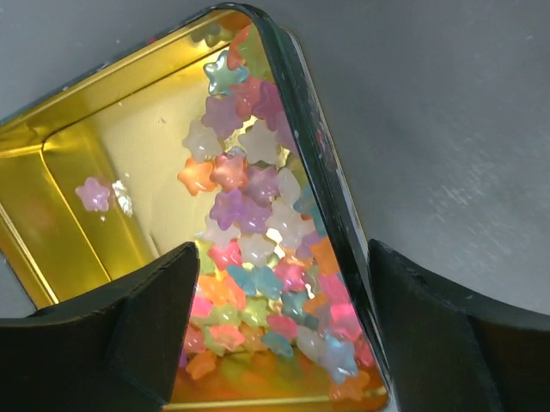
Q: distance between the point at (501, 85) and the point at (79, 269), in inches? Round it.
9 inches

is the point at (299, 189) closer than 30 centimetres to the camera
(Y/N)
Y

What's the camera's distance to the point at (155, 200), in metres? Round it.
0.19 metres

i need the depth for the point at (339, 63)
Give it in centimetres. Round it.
15 centimetres

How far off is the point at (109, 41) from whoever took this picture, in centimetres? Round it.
17 centimetres

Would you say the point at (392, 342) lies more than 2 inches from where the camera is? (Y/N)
Y

